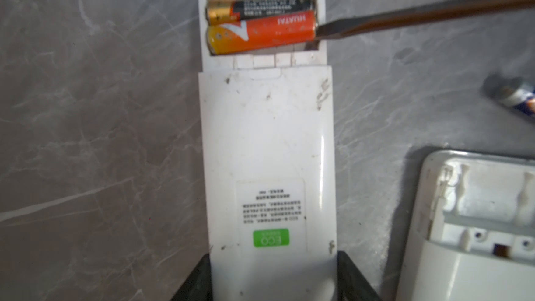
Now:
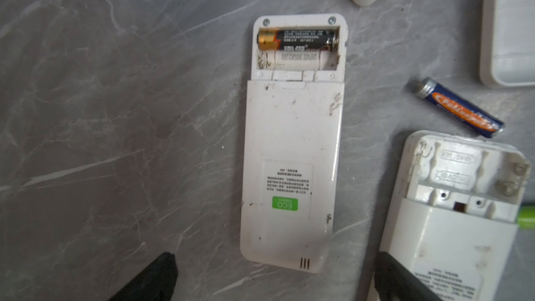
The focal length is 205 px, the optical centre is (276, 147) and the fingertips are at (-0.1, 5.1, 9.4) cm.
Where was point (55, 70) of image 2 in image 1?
[16, 82]
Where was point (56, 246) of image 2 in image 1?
[35, 293]
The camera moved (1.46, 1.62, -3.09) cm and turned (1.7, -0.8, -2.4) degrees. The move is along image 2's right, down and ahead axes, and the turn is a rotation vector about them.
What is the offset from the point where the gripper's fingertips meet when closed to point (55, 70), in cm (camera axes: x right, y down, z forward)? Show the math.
Same point in image 1: (16, 82)
Lens distortion: small
With the camera's turn undone = (16, 82) rotated by (-1.7, 0.8, 2.4) degrees = (28, 79)
Disparity in x = 28 - 55 = -27 px
Pixels from centre = 28 - 276 = -248 px
Depth = (focal length * move right - pixels from centre * move ahead) / disparity = (205 * 1.46 - (-248) * (-3.09)) / (-27) = (299.3 - 766.32) / (-27) = -467.02 / (-27) = 17.3 cm
Right of the camera ~ -18.6 cm
Down from the camera ~ -6.1 cm
From the fingertips = (right, down, depth) - fingertips = (-18.6, -6.1, 17.3) - (-0.1, 5.1, 9.4) = (-18.5, -11.2, 7.9) cm
Between the fingers? no
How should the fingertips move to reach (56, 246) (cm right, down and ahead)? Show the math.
Same point in image 1: (35, 293)
Lens distortion: small
With the camera's turn undone = (35, 293) rotated by (-1.7, 0.8, 2.4) degrees = (31, 290)
Disparity in y = 290 - 246 = 44 px
Pixels from centre = 290 - 147 = 143 px
Depth = (focal length * move down - pixels from centre * move ahead) / disparity = (205 * 1.62 - 143 * (-3.09)) / 44 = (332.1 - (-441.87)) / 44 = 773.97 / 44 = 17.6 cm
Right of the camera ~ -18.9 cm
Down from the camera ~ 8.0 cm
From the fingertips = (right, down, depth) - fingertips = (-18.9, 8.0, 17.6) - (-0.1, 5.1, 9.4) = (-18.8, 2.9, 8.2) cm
Between the fingers? no
